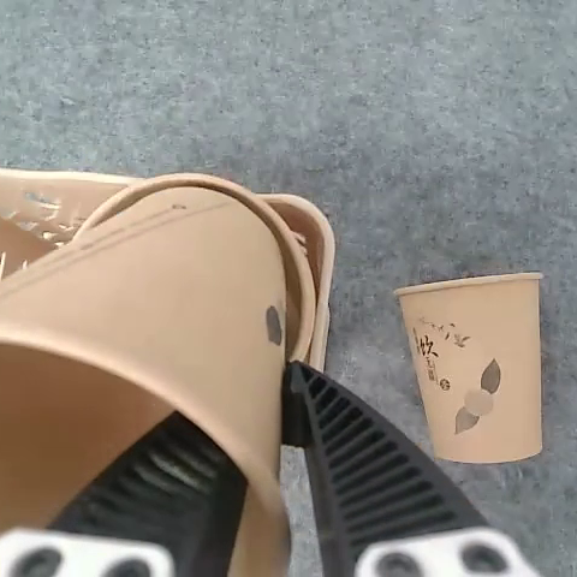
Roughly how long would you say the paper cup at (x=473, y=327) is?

about 85 mm

